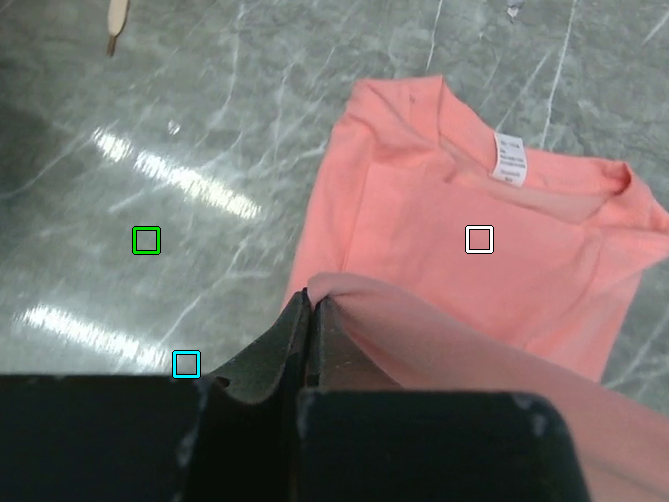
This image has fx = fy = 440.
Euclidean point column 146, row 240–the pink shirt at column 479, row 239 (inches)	8.8
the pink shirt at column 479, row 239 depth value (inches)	12.1
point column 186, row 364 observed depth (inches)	11.1
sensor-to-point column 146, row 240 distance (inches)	10.9
